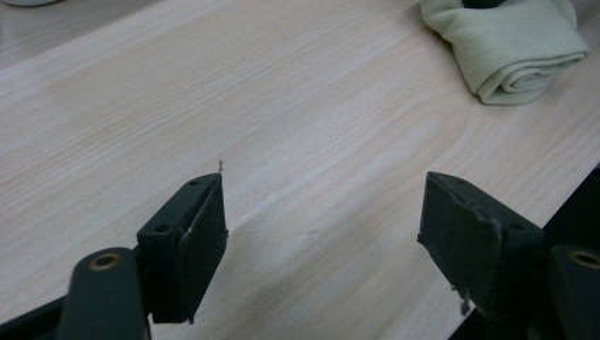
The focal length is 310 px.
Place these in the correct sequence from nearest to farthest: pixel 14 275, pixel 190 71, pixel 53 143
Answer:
pixel 14 275
pixel 53 143
pixel 190 71

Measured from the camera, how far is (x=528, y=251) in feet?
0.203

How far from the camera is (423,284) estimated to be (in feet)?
0.379

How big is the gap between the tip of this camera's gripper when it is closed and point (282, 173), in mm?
26

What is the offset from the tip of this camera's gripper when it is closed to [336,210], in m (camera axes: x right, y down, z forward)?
(0.005, 0.009, 0.013)

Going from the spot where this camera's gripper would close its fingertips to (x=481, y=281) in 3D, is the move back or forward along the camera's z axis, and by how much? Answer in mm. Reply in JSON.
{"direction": "back", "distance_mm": 46}

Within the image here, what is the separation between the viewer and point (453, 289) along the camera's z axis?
0.373 feet

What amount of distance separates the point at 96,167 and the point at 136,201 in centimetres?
2.4

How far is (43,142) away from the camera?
0.430 ft

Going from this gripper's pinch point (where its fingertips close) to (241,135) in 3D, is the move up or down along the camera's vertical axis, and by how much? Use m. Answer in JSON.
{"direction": "up", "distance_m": 0.023}

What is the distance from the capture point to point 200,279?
0.074 m

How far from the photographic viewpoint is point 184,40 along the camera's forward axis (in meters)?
0.162

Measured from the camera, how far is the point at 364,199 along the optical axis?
12.9 centimetres

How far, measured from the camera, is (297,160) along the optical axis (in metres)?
0.135

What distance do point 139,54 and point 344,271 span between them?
0.473 feet

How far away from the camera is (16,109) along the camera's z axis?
13.7 centimetres

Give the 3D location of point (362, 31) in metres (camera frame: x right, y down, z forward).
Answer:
(0.036, -0.078, 0.173)

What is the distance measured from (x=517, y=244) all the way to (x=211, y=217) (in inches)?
2.79

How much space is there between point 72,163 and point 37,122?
2.9 cm

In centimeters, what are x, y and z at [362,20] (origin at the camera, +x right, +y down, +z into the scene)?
(3.6, -8.7, 17.8)

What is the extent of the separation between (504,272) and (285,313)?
0.072 meters

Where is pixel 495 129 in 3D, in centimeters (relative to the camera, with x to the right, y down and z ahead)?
(9.6, -2.0, 15.0)

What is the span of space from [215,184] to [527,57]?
0.501 ft

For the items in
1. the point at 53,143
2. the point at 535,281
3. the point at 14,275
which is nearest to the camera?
the point at 535,281

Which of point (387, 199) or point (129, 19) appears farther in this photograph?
point (129, 19)

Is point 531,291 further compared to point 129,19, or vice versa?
point 129,19

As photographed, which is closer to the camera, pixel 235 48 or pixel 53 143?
pixel 53 143
